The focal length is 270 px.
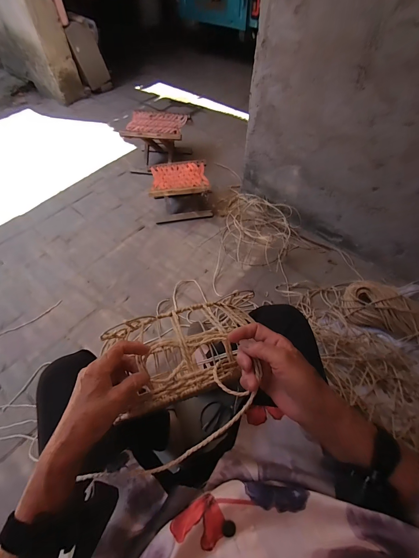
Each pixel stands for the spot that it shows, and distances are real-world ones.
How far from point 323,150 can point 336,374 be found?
810 mm

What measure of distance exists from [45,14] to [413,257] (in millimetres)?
2594

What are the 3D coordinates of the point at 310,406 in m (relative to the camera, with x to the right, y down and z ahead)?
(0.113, 0.144, 0.307)

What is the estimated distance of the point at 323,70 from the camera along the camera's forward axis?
869mm

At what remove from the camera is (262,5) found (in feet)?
2.812

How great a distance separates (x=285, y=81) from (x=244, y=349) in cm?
101.4

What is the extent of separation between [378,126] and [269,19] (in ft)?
1.614

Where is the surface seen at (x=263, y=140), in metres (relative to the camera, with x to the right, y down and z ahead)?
(0.231, -0.593, 1.165)

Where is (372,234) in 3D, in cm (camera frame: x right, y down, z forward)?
(71.4, -19.6, 119.3)

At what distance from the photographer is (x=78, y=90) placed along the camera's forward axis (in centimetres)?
215.6

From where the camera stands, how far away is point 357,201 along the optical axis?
1.099 meters

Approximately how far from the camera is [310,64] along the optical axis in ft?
2.875

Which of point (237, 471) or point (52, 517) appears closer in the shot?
point (52, 517)

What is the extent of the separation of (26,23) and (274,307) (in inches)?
99.39

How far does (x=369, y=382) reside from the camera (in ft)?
2.887

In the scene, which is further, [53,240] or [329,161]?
[53,240]

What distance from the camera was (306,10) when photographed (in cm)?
79.9

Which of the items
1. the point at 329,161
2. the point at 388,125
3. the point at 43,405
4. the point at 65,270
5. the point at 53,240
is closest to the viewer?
the point at 43,405

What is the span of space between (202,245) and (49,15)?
77.10 inches

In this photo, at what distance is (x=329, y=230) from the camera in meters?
1.253

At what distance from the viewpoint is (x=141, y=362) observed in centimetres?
37.3

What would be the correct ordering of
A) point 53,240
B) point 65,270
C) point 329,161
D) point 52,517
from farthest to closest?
point 53,240 → point 65,270 → point 329,161 → point 52,517

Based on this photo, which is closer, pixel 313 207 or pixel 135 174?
pixel 313 207
